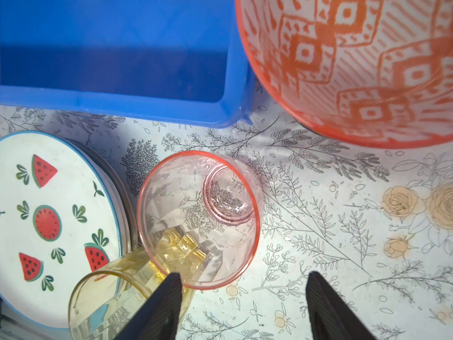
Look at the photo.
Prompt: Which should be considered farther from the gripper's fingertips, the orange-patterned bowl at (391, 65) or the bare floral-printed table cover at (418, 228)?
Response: The bare floral-printed table cover.

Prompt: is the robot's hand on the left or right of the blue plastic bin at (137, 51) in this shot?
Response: Right.

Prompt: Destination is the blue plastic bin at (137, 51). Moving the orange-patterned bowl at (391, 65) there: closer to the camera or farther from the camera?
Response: Farther.

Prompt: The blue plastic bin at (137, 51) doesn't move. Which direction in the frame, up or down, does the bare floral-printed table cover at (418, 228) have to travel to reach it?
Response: Up.

